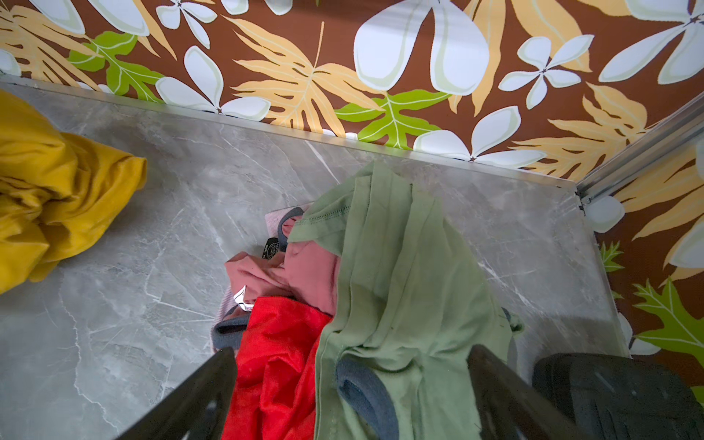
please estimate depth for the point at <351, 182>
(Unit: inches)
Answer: approximately 10.9 inches
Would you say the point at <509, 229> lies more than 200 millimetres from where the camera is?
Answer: yes
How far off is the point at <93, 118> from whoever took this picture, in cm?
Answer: approximately 44.5 centimetres
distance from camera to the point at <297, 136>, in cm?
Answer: approximately 46.3 centimetres
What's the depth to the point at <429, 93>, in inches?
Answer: approximately 15.1 inches
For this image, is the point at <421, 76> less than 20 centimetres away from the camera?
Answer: no
